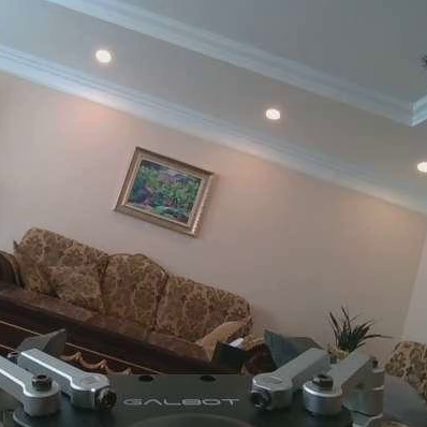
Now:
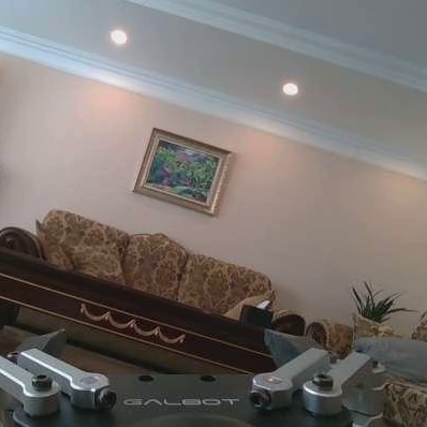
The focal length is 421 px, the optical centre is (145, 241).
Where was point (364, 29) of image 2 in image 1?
[345, 62]
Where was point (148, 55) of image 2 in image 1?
[133, 75]
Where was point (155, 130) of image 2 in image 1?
[138, 149]
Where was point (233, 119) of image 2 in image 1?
[216, 141]
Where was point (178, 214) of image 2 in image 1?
[159, 234]
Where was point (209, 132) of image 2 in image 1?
[192, 153]
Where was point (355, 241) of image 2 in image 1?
[334, 266]
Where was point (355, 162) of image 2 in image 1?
[336, 187]
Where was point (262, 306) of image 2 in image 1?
[234, 344]
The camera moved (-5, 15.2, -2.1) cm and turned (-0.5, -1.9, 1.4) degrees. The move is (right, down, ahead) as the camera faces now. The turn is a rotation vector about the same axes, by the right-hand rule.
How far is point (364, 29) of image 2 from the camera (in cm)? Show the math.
Match in image 1: (345, 62)
Lens distortion: small
Corrected for the turn = (345, 62) rotated by (0.5, 1.9, -1.4) degrees = (359, 50)
Shift in y = 50 - 29 = 21 px
Pixels from centre = 50 - 241 = -191 px
Depth = (focal length * move down - pixels from centre * move ahead) / shift = (421 * 15.2 - (-191) * (-2.1)) / 21 = (6399.2 - 401.1) / 21 = 5998.1 / 21 = 285.6 cm
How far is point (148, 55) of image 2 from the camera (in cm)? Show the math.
Match in image 1: (133, 75)
Lens distortion: small
Corrected for the turn = (133, 75) rotated by (0.5, 1.9, -1.4) degrees = (143, 71)
Shift in y = 71 - 55 = 16 px
Pixels from centre = 71 - 241 = -170 px
Depth = (focal length * move down - pixels from centre * move ahead) / shift = (421 * 15.2 - (-170) * (-2.1)) / 16 = (6399.2 - 357) / 16 = 6042.2 / 16 = 377.6 cm
